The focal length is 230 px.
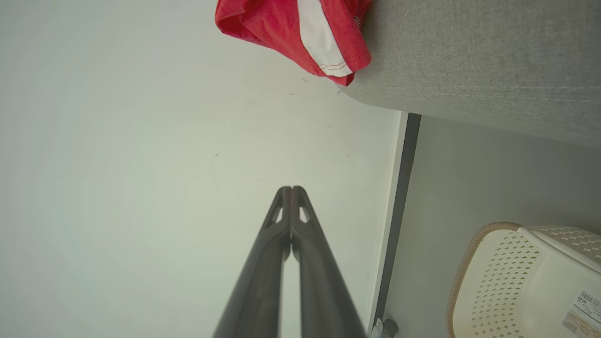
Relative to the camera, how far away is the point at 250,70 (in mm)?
556

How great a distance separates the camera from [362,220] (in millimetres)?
788

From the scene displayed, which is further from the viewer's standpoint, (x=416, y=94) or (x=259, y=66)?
(x=259, y=66)

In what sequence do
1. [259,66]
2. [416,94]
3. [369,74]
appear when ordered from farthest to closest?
[259,66] → [369,74] → [416,94]

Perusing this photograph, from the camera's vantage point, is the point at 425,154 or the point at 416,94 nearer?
the point at 416,94

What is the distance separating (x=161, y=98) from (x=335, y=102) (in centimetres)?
44.1

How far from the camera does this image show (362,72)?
294mm

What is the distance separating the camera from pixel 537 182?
1.264 ft

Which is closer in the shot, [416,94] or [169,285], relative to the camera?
[416,94]

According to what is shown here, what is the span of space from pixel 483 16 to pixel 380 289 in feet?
3.214

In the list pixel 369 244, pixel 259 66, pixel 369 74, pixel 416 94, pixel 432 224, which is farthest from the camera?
pixel 369 244

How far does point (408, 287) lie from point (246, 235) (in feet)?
1.937

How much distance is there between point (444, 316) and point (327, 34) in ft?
2.489

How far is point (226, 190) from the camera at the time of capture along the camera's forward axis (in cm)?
67.1

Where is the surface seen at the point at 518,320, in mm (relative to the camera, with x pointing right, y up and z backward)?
(433, -269, -423)

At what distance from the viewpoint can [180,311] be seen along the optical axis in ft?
2.713

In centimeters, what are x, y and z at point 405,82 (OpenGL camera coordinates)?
(10.6, 10.4, -22.7)

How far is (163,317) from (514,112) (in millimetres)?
1084

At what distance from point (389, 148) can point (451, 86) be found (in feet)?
1.773

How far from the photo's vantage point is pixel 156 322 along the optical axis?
2.736ft

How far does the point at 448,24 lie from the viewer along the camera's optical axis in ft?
0.487

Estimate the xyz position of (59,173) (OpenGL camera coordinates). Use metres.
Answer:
(-0.642, 0.032, -0.578)

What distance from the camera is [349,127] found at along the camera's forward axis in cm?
65.0
